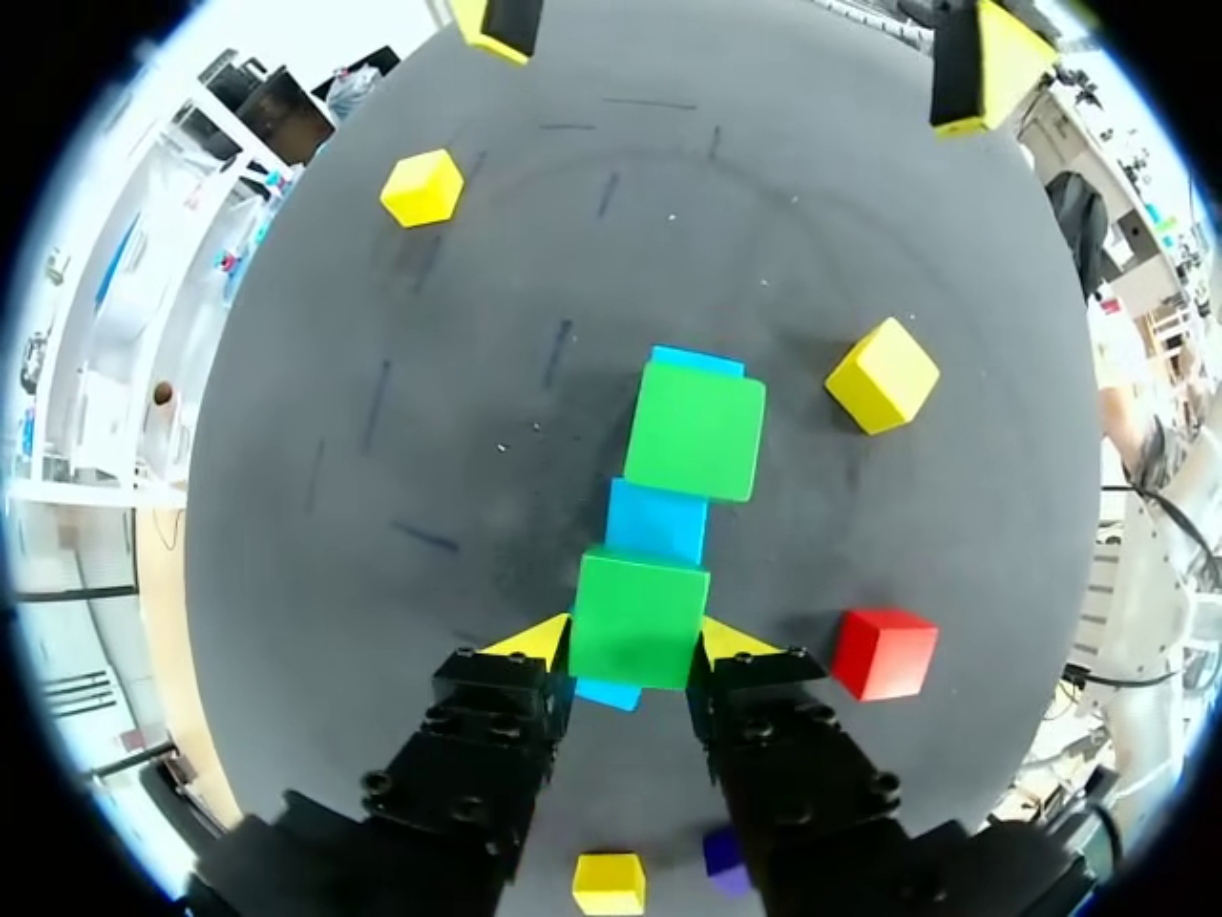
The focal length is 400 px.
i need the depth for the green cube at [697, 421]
3.6 inches

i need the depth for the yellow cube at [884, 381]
4.7 inches

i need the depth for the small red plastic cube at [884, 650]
4.4 inches

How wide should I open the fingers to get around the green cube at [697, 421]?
1.2 inches

